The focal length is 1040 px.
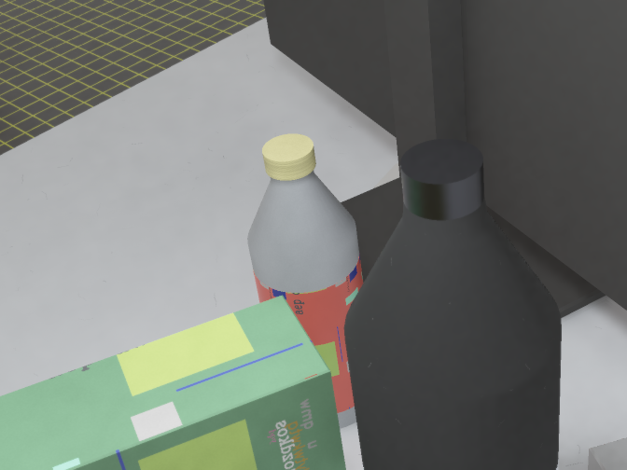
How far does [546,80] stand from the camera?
24.57 inches

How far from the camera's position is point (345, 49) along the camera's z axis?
2.810 feet

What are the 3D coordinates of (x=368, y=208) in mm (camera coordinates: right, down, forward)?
(46, -22, 876)

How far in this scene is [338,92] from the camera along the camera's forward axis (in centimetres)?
90.4

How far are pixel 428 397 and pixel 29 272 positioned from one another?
0.57m

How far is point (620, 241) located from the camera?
0.62 meters

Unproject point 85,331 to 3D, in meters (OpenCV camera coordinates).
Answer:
(-0.178, 0.075, 0.811)

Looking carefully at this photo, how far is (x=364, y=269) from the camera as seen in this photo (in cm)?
81.1

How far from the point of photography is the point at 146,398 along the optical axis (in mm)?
442

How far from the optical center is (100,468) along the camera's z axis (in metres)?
0.42

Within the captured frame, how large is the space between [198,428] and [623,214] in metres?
0.30

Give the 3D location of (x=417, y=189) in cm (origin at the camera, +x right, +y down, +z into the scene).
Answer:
(3.7, -1.6, 37.1)

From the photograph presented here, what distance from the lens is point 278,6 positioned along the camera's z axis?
947 millimetres

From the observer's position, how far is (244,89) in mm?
1095

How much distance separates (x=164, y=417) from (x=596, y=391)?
0.36 metres

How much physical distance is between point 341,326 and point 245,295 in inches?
7.47

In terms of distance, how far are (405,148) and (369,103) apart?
0.10 metres
